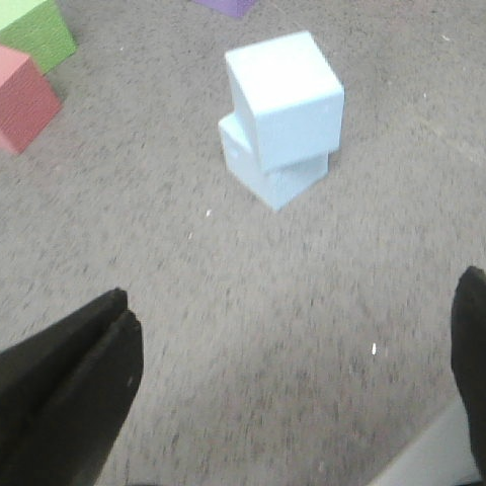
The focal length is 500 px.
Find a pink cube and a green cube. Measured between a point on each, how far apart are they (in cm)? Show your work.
Pink cube: pixel (21, 103), depth ≈ 40.6 cm
Green cube: pixel (28, 25), depth ≈ 43.2 cm
Difference in the image plane ≈ 7.4 cm
Depth difference = 43.2 − 40.6 = 2.6 cm
Straight-line distance = √(difference in the image plane² + depth difference²) = √(7.4² + 2.6²) = 7.8 cm
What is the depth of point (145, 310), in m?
0.35
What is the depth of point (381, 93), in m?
0.47
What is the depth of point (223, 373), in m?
0.33
